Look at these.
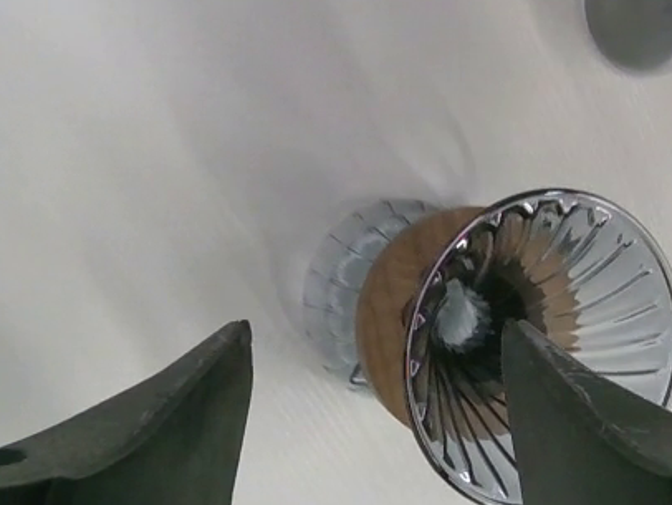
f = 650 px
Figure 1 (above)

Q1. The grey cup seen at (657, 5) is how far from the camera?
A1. 34.4 cm.

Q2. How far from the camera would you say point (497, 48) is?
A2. 37.2 cm.

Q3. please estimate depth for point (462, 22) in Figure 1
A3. 36.5 cm.

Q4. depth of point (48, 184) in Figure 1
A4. 31.3 cm.

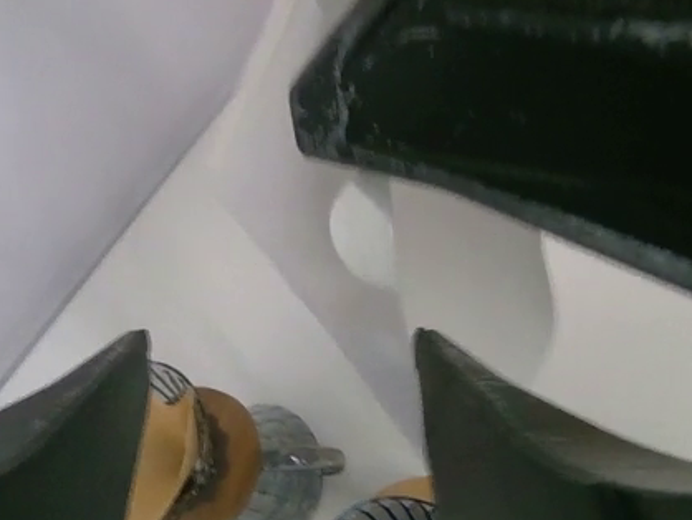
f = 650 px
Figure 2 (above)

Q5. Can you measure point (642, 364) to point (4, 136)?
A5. 55.1 cm.

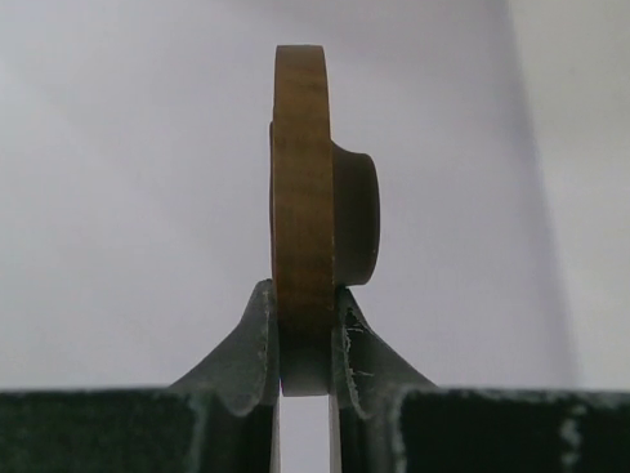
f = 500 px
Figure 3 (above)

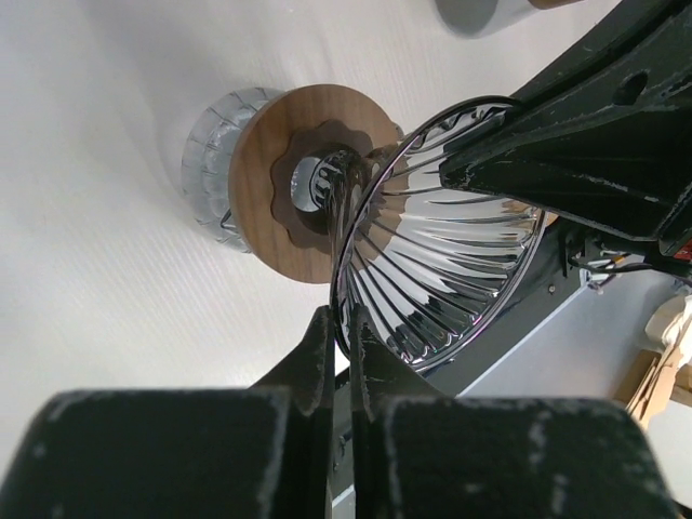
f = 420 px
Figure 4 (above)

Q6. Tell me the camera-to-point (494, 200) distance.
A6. 18.6 cm.

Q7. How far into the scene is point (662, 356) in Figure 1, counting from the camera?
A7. 22.9 cm.

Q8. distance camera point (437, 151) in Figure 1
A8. 36.5 cm.

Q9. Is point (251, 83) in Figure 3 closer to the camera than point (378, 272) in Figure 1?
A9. No.

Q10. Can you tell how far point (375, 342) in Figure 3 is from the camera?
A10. 9.7 cm.

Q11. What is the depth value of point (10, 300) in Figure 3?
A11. 65.5 cm.

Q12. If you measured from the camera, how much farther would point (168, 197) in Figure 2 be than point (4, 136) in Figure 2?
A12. 12.1 cm.

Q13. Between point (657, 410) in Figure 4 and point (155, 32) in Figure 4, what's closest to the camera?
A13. Point (155, 32) in Figure 4.

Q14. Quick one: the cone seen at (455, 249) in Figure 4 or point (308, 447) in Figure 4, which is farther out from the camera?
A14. The cone seen at (455, 249) in Figure 4.

